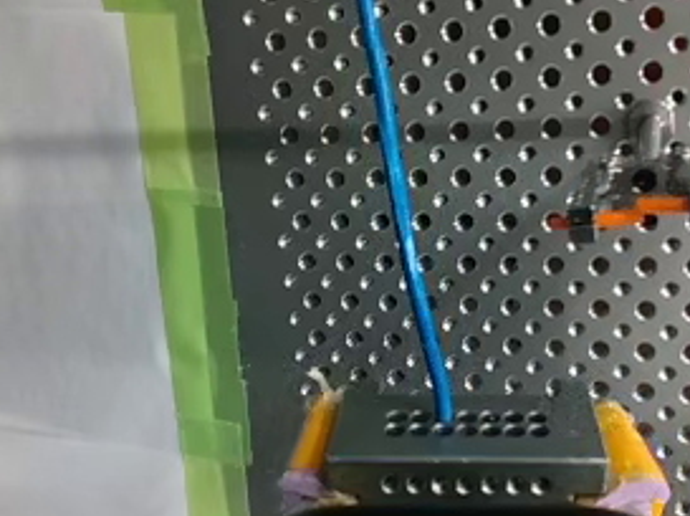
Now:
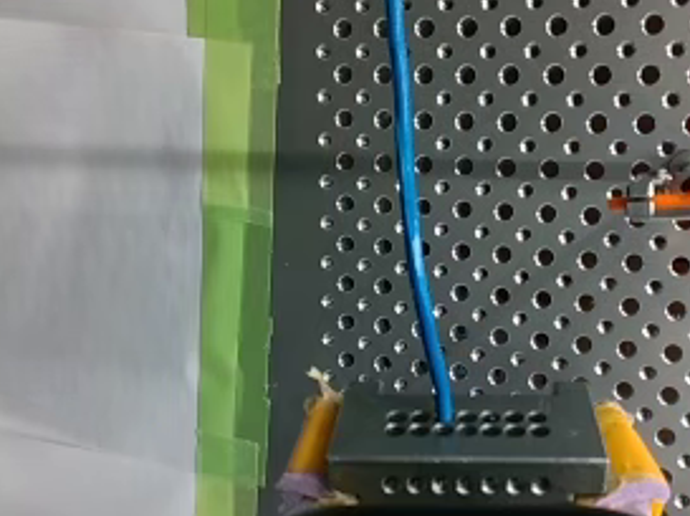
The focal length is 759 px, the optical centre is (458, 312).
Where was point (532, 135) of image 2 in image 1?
[483, 94]
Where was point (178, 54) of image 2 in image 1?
[97, 31]
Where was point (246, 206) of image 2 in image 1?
[193, 187]
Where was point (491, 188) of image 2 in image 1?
[446, 154]
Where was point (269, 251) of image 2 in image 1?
[223, 233]
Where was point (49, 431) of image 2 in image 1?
[30, 422]
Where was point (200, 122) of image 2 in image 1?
[132, 102]
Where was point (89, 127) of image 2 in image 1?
[17, 114]
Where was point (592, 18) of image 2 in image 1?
out of view
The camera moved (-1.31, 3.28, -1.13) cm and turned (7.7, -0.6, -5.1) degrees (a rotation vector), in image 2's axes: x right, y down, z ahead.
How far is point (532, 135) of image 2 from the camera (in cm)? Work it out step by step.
In image 1: (483, 94)
Lens distortion: small
With the camera's turn undone = (483, 94) rotated by (-7.7, 0.6, 5.1) degrees = (504, 204)
Shift in y = 204 - 135 = 69 px
Pixels from centre = 204 - 312 = -108 px
Depth = (focal length * move down - pixels from centre * move ahead) / shift = (759 * 3.28 - (-108) * (-1.13)) / 69 = (2489.52 - 122.04) / 69 = 2367.48 / 69 = 34.3 cm
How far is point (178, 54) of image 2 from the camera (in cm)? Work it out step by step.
In image 1: (97, 31)
Lens distortion: small
With the camera's turn undone = (97, 31) rotated by (-7.7, 0.6, 5.1) degrees = (142, 114)
Shift in y = 114 - 54 = 60 px
Pixels from centre = 114 - 312 = -198 px
Depth = (focal length * move down - pixels from centre * move ahead) / shift = (759 * 3.28 - (-198) * (-1.13)) / 60 = (2489.52 - 223.74) / 60 = 2265.78 / 60 = 37.8 cm
